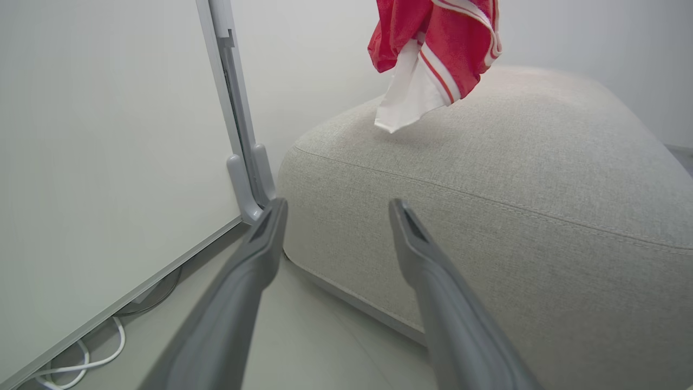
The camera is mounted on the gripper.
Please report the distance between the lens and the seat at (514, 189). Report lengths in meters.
0.268 m or so.

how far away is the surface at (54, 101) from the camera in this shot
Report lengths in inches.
Around 13.4 in.

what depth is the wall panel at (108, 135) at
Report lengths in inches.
Maybe 16.0 in.

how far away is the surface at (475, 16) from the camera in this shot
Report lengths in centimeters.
About 25.5 cm.

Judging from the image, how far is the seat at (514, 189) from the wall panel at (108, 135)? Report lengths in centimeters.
57.4 cm

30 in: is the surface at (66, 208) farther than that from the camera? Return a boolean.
False

